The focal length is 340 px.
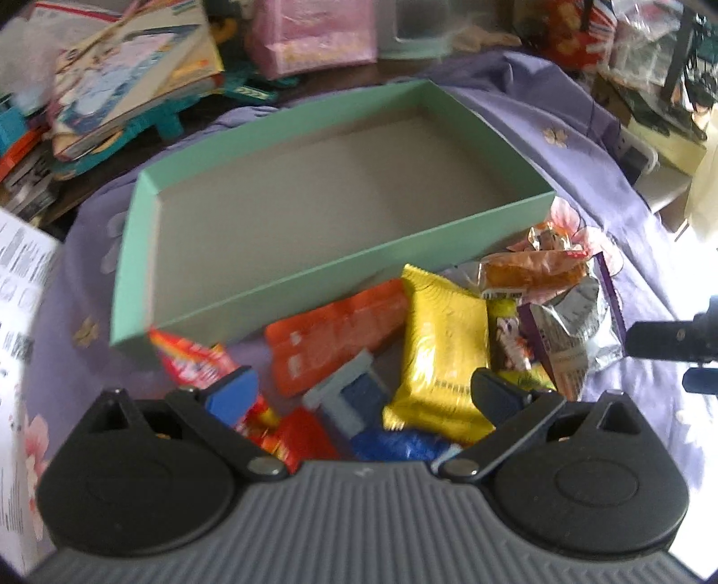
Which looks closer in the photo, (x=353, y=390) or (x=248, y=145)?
(x=353, y=390)

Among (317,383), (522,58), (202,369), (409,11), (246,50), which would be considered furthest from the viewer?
(246,50)

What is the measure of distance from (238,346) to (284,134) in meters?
0.26

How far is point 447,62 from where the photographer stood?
18.21 inches

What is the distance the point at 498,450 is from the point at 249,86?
588 mm

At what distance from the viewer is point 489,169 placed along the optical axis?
12.82 inches

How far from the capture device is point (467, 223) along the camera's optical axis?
23.6 centimetres

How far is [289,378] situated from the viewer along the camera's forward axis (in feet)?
0.74

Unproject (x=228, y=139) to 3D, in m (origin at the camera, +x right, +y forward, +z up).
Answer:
(-0.160, 0.348, 0.177)

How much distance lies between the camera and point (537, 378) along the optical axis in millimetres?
174

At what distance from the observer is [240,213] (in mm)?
337

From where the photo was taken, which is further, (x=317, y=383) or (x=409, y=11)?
(x=409, y=11)

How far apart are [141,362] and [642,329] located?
350 millimetres

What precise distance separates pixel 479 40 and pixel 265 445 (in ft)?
2.66

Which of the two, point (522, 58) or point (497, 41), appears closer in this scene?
point (522, 58)

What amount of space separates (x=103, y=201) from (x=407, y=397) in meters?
0.52

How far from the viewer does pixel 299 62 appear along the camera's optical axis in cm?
45.6

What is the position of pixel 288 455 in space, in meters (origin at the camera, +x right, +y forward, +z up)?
(-0.047, 0.190, -0.107)

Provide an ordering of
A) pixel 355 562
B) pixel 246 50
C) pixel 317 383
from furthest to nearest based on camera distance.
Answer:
pixel 246 50 → pixel 317 383 → pixel 355 562

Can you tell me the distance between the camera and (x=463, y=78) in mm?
459

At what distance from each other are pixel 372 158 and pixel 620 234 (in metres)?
0.30

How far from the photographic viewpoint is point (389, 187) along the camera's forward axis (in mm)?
335

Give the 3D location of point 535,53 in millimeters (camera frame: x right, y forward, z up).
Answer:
(412, 566, 556)
